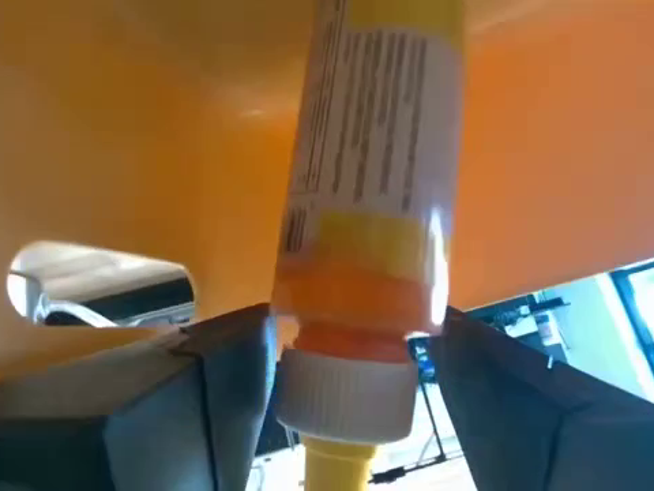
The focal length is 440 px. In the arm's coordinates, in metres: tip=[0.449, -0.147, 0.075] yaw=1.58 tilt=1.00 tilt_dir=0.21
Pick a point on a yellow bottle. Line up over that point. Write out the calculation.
Yellow bottle: pixel (371, 205)
Where the gripper would land: (276, 60)
Offset right in the image ≈ 0.005 m
Offset up in the image ≈ 0.027 m (as if seen from straight overhead; perspective puts the point's pixel below the landing spot)
Image right, in the arm's axes = (cos(yaw), sin(yaw)) = (cos(1.58), sin(1.58)) = (-0.009, 1.000)
Image up, in the arm's axes = (-sin(yaw), cos(yaw)) = (-1.000, -0.009)
Move = offset right * image right + offset up * image up = 0.005 * (-0.009, 1.000) + 0.027 * (-1.000, -0.009) = (-0.027, 0.005) m
New position = tip + move = (0.449, -0.147) + (-0.027, 0.005) = (0.422, -0.142) m
Distance to move = sqrt((-0.027)^2 + 0.005^2) = 0.027 m
Lined up before moving (within 0.02 m)? 0.027 >= 0.02, so no
